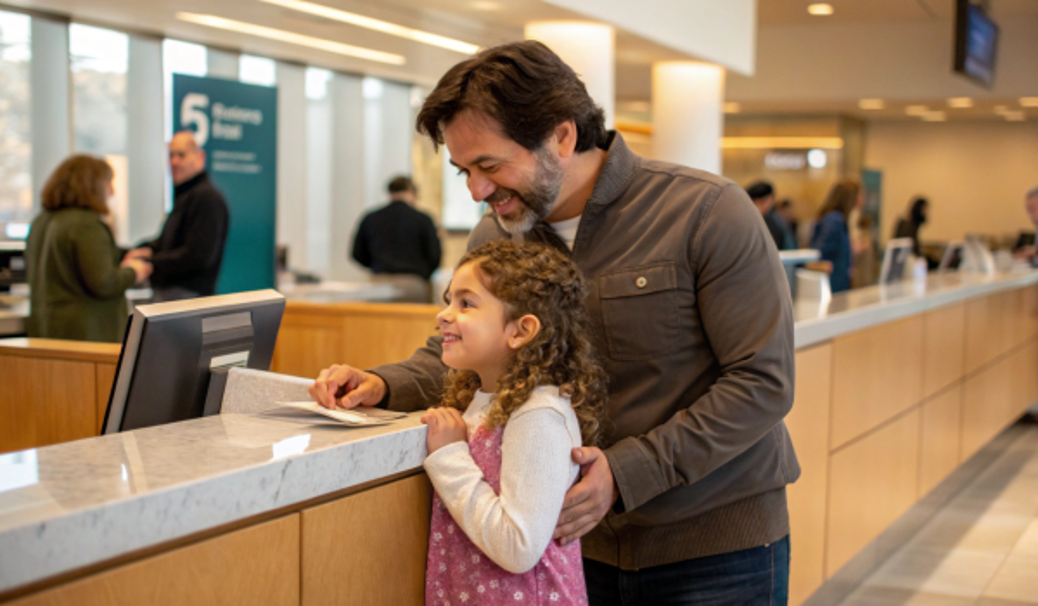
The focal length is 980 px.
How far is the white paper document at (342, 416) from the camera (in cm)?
144.7
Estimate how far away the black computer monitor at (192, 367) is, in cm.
154.3
